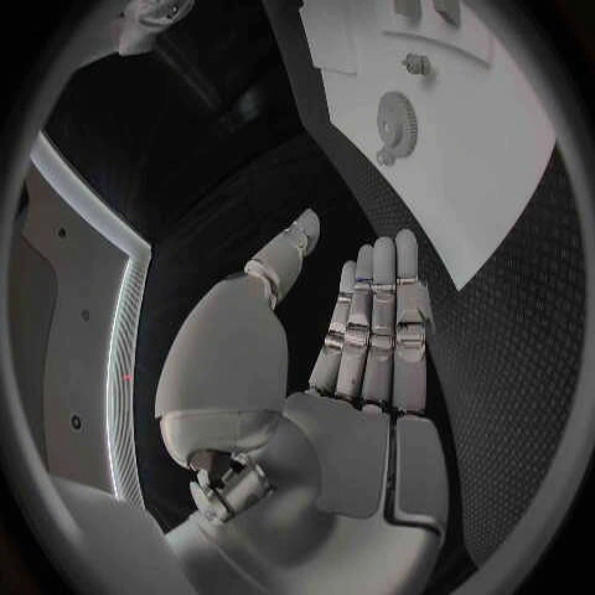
[INFO] the surface at 180,248 camera depth: 129 cm.
[INFO] the surface at 430,238 range from camera: 17 cm.
[INFO] the surface at 379,159 to the surface at 180,248 straight line: 165 cm.
